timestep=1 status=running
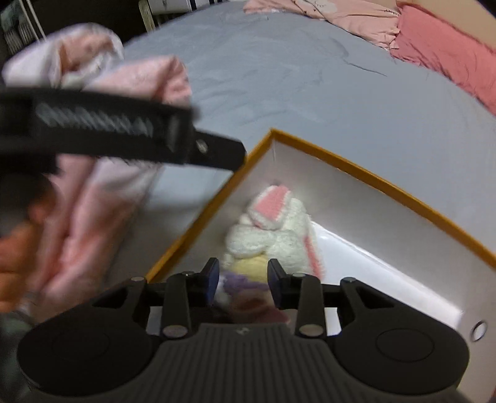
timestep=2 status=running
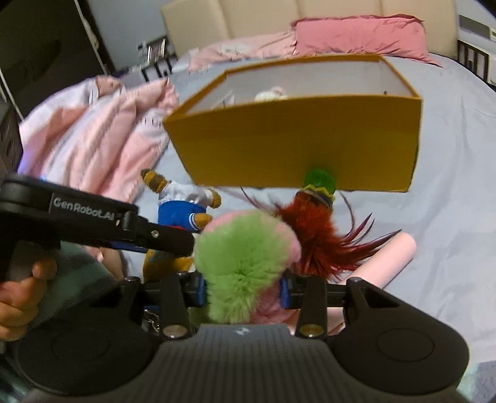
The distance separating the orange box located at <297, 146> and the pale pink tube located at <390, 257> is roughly 5.9 in.
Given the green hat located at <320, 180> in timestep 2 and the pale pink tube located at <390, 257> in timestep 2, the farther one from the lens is the green hat.
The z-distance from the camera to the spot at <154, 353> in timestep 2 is 1.9 in.
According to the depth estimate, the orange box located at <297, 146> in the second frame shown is 9.6 in from the camera.
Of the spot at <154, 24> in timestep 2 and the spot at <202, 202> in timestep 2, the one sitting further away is the spot at <154, 24> in timestep 2.
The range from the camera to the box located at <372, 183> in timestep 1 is 6.1 in.
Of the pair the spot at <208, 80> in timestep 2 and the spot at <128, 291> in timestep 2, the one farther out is the spot at <208, 80> in timestep 2.
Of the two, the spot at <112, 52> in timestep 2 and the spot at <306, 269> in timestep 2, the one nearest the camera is the spot at <306, 269> in timestep 2.
